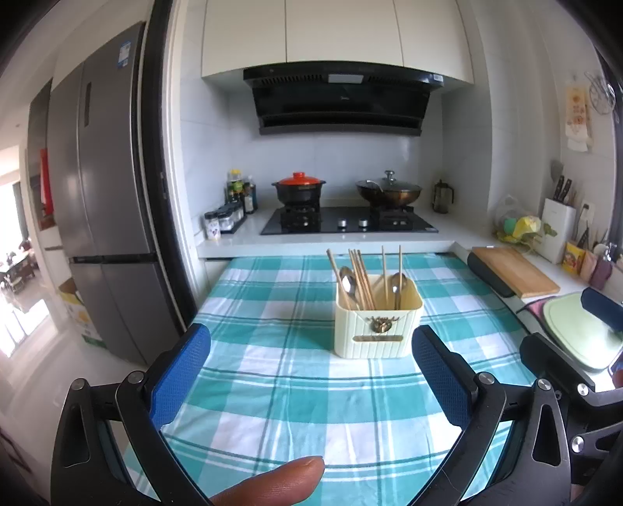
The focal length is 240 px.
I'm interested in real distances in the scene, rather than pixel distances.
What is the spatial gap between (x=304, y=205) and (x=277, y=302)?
58.5cm

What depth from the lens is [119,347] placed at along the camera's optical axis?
115.4 centimetres

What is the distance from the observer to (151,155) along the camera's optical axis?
663 mm

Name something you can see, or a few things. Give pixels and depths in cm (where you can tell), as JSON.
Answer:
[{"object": "knife block", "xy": [559, 228]}, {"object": "fridge", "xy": [105, 195]}, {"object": "wooden cutting board", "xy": [514, 271], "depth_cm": 55.6}, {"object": "cream utensil holder", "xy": [378, 329], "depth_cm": 40.8}, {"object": "wok", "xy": [388, 191], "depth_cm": 95.4}, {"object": "red-lidded pot", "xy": [299, 187], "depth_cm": 102.6}]

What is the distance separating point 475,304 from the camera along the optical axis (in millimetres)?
565

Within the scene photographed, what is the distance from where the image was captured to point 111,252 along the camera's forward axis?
33.50 inches

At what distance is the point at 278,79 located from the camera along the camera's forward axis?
33.37 inches

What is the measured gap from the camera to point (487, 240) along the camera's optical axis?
82.6 centimetres

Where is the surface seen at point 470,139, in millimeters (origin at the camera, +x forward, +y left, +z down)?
(899, -809, -591)

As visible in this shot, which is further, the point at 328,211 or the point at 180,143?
the point at 328,211

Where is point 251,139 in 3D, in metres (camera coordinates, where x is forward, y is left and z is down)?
(1.244, 0.334, -0.683)

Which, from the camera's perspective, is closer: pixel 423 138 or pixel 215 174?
pixel 215 174

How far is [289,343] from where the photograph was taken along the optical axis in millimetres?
502

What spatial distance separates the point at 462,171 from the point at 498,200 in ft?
0.92

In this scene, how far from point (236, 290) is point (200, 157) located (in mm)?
615

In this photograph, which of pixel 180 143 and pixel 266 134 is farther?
pixel 266 134

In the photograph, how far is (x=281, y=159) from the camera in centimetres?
129.4

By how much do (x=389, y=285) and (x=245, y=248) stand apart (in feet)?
1.90
